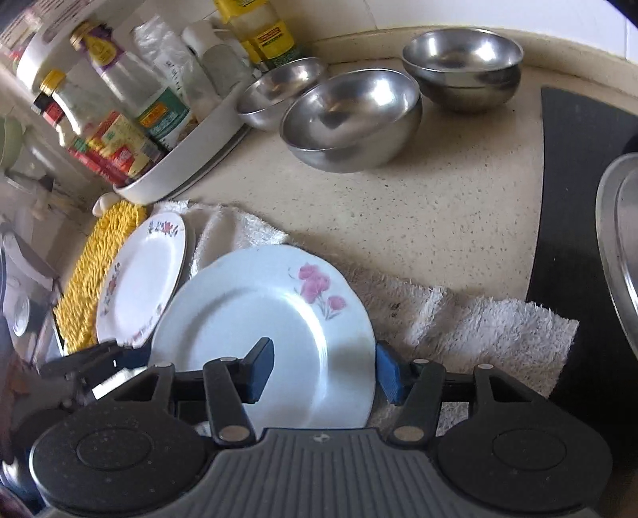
Report the point-to-point distance between pixel (541, 108) and the yellow mat at (96, 275). [m] Just the number. Answer: 0.605
How much distance lies between pixel (318, 422) and pixel (435, 32), point to point, in m? Just the number. Answer: 0.334
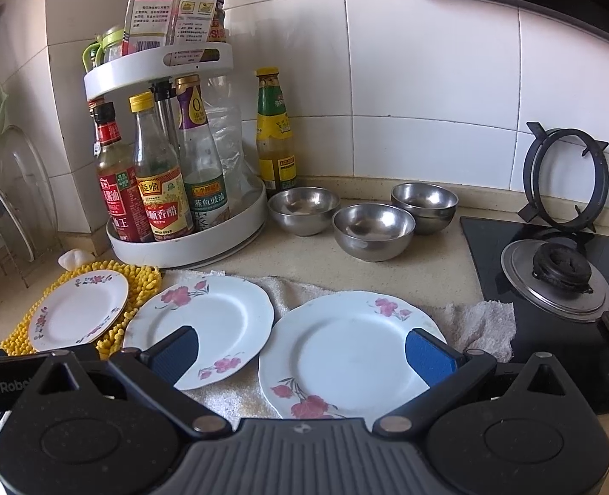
Report the point-to-point distance between pixel (267, 351) and the black hob at (555, 267). [m] Just the number. Answer: 0.385
How much distance lies between pixel (170, 374) and pixel (36, 160), point to point, in m? Just the number. Answer: 0.557
